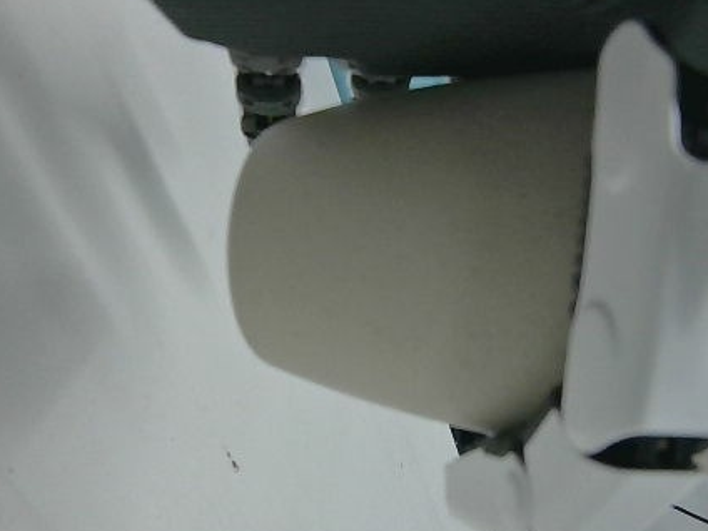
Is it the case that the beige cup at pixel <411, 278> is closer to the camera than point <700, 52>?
nope
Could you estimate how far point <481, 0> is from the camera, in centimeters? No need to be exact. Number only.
9
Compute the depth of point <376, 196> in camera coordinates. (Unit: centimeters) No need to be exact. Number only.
12
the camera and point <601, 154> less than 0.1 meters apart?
yep
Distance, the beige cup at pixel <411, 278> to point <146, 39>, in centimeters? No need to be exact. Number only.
24
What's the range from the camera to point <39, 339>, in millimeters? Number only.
227
